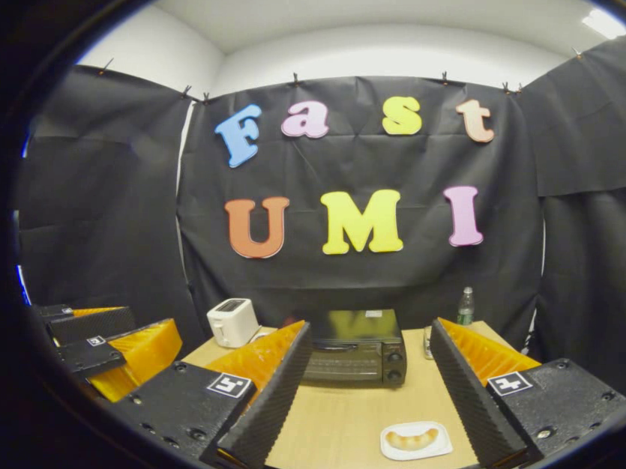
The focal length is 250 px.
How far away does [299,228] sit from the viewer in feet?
3.56

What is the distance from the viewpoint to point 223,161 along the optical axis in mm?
1088

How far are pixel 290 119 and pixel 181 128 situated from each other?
0.58m

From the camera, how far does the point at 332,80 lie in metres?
1.07

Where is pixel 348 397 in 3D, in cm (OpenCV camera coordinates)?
(6.3, 49.5, 49.7)

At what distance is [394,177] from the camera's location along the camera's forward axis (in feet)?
3.37

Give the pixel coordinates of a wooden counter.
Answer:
(351,421)

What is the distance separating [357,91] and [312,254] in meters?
0.99

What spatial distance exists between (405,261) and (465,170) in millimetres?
590

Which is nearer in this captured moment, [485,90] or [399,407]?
[399,407]

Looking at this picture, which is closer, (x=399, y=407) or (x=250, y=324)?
(x=399, y=407)

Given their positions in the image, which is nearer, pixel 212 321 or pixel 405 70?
pixel 212 321

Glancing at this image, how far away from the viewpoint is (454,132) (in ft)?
3.13

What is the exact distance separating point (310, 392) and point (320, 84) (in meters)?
1.53

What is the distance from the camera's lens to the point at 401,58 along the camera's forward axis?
103.1 centimetres

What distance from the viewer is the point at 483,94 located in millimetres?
902

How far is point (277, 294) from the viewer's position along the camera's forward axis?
1080 millimetres

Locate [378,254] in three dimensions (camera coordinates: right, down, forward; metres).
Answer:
(0.291, 0.102, 1.034)
